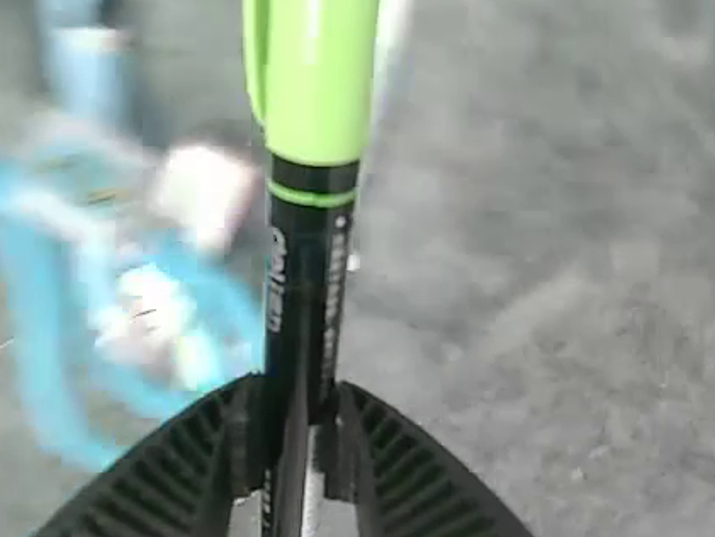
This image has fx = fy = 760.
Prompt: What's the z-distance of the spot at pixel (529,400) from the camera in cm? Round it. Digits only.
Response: 21

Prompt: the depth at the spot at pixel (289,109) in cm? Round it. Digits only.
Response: 10

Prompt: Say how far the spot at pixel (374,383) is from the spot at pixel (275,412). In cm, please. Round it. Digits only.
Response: 9

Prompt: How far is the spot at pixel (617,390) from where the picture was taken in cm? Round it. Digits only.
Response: 21

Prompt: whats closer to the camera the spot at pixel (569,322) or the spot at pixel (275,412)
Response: spot at pixel (275,412)

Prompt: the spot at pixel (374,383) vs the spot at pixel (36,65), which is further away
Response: spot at pixel (374,383)

